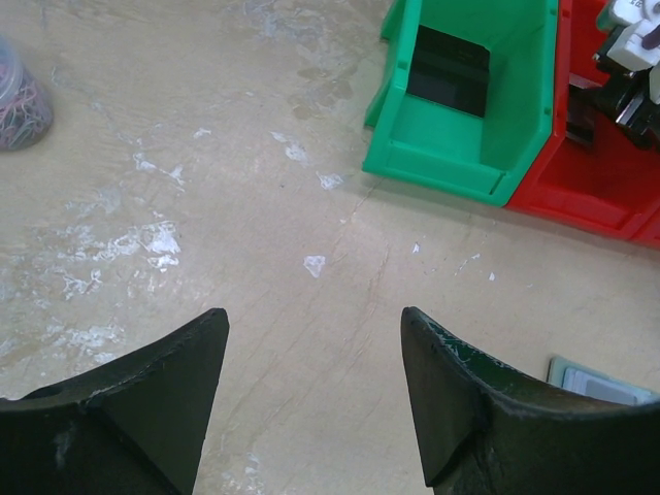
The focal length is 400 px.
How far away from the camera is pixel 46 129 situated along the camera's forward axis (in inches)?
11.06

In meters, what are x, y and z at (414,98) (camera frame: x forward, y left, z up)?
(0.351, -0.069, 0.134)

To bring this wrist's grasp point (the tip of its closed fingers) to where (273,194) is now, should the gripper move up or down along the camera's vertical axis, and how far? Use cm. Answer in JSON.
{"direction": "up", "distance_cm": 6.8}

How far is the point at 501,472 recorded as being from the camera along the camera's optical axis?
0.063 m

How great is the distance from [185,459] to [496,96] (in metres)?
0.362

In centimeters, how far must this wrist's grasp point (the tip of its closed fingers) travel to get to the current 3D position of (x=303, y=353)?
15.3

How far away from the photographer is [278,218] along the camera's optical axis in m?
0.307

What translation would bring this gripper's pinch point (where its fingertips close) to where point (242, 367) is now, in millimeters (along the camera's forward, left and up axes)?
(133, 57, -57)

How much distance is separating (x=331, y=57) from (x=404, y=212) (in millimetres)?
150

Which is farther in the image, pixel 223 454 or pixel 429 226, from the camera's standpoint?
pixel 429 226

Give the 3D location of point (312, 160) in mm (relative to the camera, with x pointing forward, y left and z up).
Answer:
(322, 18, 73)

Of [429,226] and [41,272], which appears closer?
[41,272]

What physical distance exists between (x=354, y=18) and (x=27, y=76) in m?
0.258

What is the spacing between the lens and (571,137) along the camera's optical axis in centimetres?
37.8

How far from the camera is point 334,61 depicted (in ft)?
1.132

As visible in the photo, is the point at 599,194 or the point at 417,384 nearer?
the point at 417,384

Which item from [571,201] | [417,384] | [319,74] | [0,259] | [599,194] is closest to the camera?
[417,384]

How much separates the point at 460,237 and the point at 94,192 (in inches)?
11.16

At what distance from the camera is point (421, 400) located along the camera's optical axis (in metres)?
0.116

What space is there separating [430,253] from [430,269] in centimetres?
1.4

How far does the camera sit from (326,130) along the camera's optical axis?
12.99 inches

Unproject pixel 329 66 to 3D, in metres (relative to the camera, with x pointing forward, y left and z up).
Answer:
(0.343, 0.005, 0.158)

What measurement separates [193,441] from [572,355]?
335 mm

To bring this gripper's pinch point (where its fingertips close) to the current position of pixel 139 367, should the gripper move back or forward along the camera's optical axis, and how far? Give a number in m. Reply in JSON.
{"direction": "back", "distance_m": 0.060}

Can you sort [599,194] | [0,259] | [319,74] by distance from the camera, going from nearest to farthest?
1. [0,259]
2. [319,74]
3. [599,194]

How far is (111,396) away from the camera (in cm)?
7.1

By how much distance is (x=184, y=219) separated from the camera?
29.2 cm
